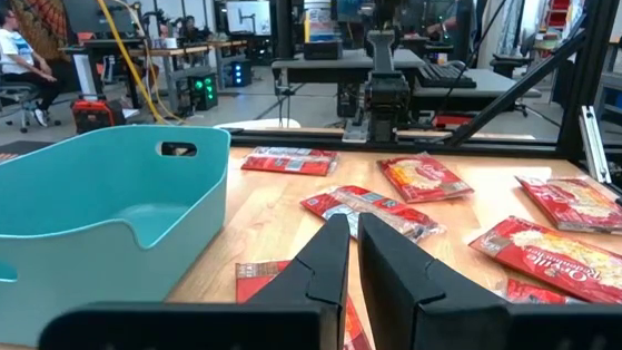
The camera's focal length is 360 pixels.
Q1. For alignment with the popcorn bag at pixel (600, 275), what lateral step should the arm take?
A1. Right 266 mm.

Q2. How do I reposition the tool tip sideways and up or down so it's aimed at the basket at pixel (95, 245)?
A2. Left 166 mm, then down 76 mm.

Q3. In its own camera frame, must the tool tip rise or drop to point straight at the popcorn bag at pixel (600, 275)?
A3. Down.

